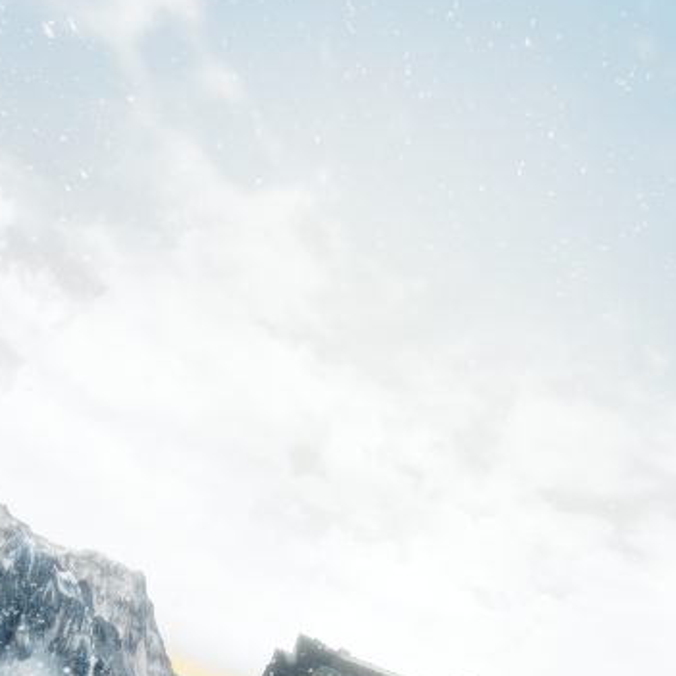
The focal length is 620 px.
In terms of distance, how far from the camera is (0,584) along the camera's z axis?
21764mm

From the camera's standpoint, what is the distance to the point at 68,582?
1013 inches

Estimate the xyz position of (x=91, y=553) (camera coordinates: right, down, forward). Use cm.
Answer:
(-1157, 1047, 2885)

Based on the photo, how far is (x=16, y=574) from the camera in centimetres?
2273

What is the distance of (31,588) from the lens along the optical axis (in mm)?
23211

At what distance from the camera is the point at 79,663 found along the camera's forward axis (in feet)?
71.3

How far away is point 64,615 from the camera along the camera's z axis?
2334 cm

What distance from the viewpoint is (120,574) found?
2872 cm

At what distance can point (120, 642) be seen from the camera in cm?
2595

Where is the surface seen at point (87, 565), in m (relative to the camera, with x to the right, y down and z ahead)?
(-11.56, 10.83, 28.31)

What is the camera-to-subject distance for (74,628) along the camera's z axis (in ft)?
75.3

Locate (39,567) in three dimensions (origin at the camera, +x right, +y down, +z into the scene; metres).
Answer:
(-11.76, 9.31, 24.24)
